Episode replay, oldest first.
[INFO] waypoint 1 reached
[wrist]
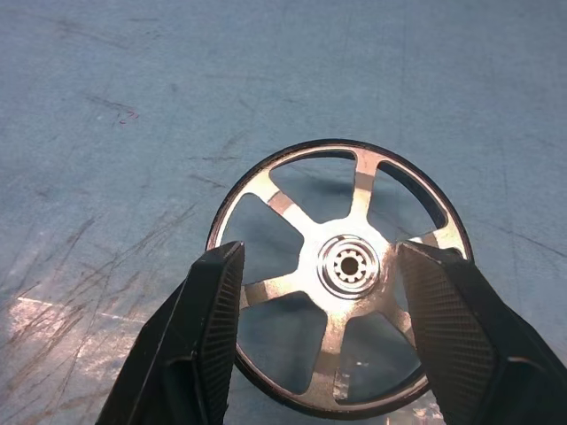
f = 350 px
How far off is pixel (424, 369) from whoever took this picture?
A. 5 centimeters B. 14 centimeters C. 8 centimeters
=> C. 8 centimeters
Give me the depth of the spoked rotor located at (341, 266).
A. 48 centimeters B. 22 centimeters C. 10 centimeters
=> C. 10 centimeters
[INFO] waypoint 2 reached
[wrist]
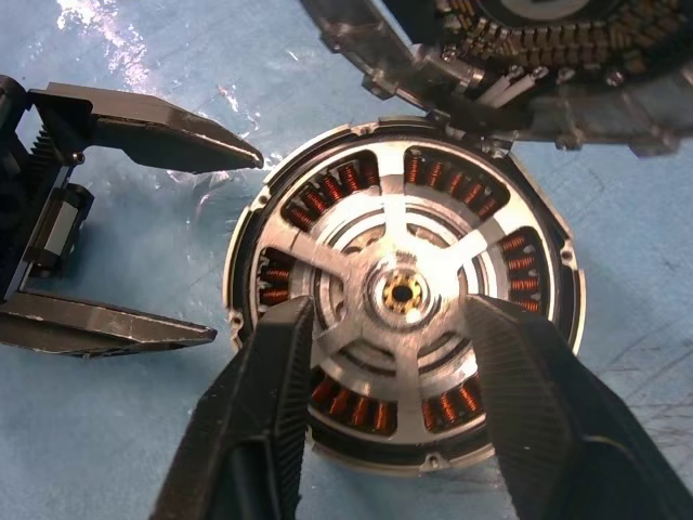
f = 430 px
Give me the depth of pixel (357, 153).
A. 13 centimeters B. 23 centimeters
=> A. 13 centimeters
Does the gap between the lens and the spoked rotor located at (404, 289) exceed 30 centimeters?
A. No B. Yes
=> A. No
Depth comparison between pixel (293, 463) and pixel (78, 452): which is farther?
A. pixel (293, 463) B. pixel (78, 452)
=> B. pixel (78, 452)
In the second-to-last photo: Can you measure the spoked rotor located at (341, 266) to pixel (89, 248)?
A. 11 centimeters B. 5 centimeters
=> A. 11 centimeters
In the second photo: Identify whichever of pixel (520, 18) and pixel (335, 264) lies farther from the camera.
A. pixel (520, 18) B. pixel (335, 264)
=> B. pixel (335, 264)
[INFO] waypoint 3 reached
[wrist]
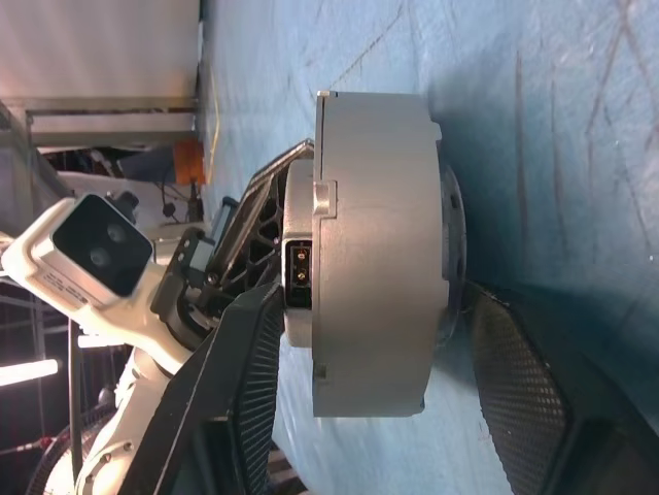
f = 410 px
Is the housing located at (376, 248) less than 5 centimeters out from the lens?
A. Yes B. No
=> B. No
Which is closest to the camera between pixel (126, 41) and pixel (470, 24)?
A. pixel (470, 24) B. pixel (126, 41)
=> A. pixel (470, 24)
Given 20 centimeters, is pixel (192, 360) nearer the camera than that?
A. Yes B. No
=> A. Yes
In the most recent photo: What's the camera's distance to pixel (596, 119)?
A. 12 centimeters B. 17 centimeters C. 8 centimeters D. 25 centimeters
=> C. 8 centimeters
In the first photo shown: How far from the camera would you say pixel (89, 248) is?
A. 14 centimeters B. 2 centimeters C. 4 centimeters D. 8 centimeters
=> A. 14 centimeters
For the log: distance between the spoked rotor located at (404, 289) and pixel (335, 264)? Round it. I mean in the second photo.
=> 2 centimeters
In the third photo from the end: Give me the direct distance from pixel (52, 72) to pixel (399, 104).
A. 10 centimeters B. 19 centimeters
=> B. 19 centimeters
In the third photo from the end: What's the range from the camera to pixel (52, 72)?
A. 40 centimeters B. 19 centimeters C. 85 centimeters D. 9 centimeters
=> B. 19 centimeters
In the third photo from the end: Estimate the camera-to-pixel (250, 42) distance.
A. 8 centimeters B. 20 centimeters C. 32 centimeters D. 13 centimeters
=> B. 20 centimeters
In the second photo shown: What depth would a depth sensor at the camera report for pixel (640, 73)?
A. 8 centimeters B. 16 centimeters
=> A. 8 centimeters
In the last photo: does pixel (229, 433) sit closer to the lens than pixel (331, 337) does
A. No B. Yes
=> B. Yes
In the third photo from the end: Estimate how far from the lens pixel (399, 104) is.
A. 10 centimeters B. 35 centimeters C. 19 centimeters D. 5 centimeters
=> C. 19 centimeters
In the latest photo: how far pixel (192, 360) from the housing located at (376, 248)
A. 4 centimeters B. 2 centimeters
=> A. 4 centimeters
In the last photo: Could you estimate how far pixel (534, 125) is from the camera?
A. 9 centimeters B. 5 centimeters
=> A. 9 centimeters
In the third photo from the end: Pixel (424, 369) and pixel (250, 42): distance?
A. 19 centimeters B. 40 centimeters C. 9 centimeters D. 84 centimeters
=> A. 19 centimeters
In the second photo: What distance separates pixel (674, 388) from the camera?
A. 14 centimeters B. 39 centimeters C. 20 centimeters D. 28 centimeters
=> A. 14 centimeters
